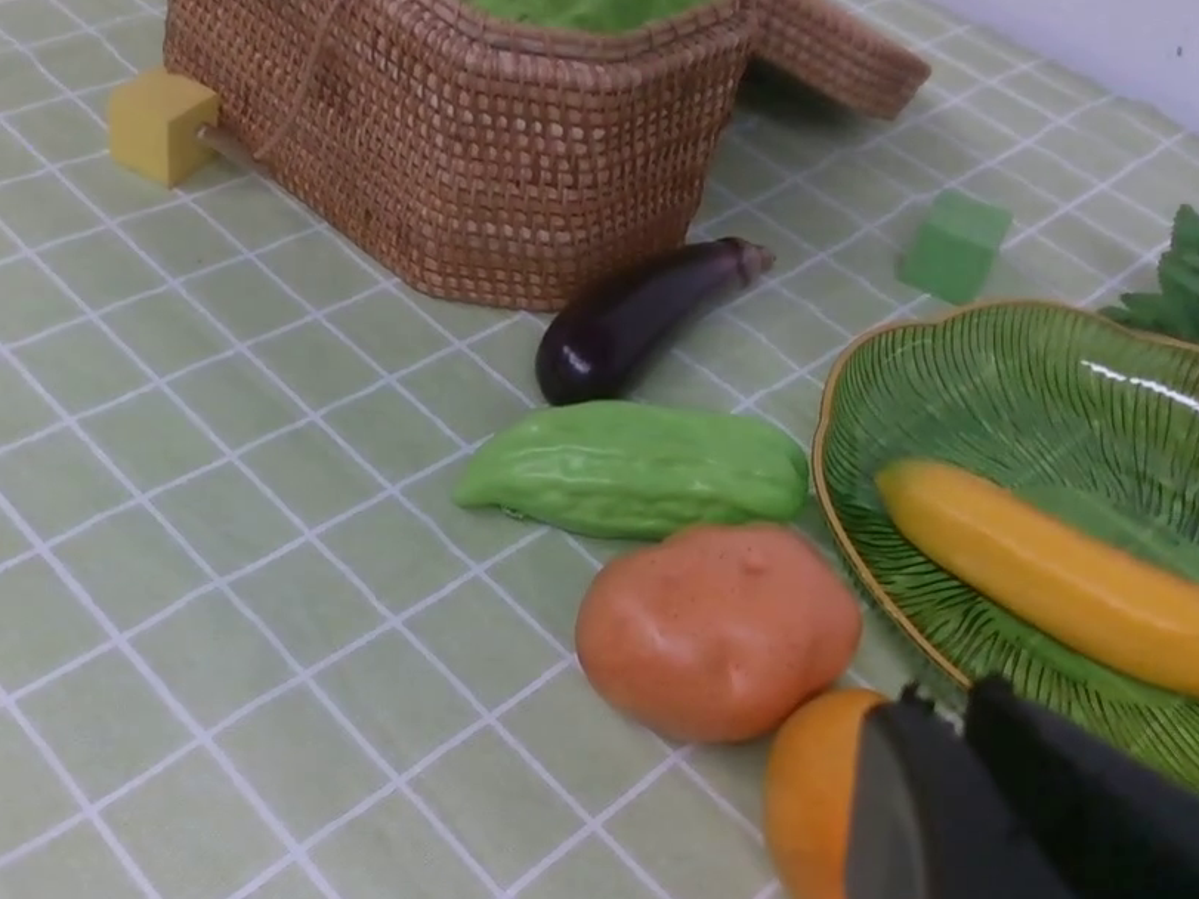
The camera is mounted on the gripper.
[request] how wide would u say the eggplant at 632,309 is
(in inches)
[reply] Around 1.5 inches.
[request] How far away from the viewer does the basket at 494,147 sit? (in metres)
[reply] Around 0.521 metres.
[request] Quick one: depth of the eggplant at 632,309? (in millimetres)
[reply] Around 539 millimetres.
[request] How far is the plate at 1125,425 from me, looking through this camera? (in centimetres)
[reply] Around 56.9 centimetres.
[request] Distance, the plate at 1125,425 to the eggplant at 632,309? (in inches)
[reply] Around 8.6 inches.
